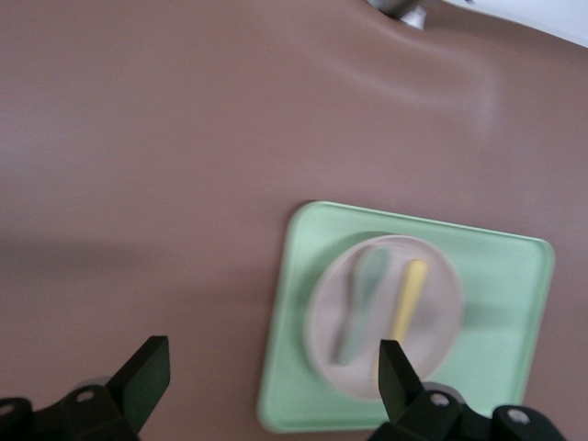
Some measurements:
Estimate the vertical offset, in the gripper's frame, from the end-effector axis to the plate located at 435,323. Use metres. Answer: 0.085 metres down
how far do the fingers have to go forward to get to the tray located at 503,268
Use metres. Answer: 0.305 metres
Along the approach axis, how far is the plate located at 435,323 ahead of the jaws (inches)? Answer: 10.6 inches
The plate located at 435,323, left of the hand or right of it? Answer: Right
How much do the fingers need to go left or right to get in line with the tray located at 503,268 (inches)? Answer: 11.2 inches to the right
